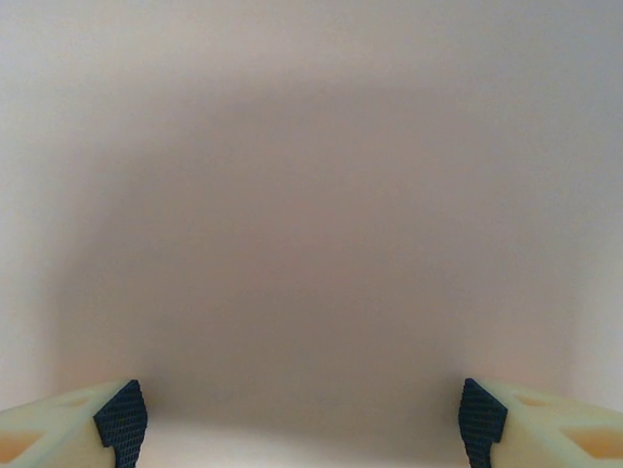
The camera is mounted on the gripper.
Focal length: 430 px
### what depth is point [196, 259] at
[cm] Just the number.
8.9

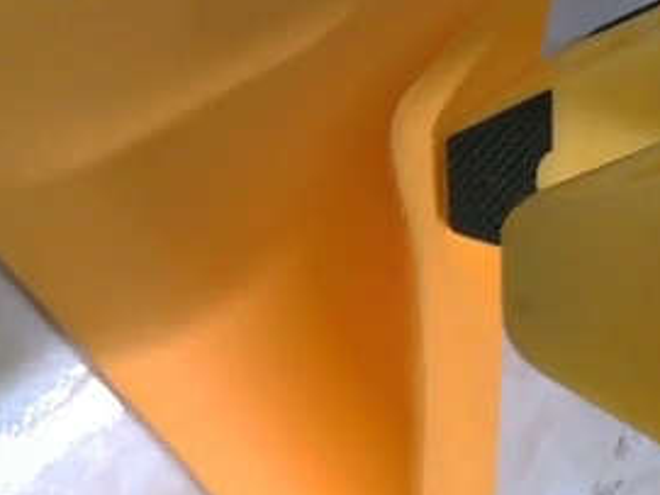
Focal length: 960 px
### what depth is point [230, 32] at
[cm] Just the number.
12.3

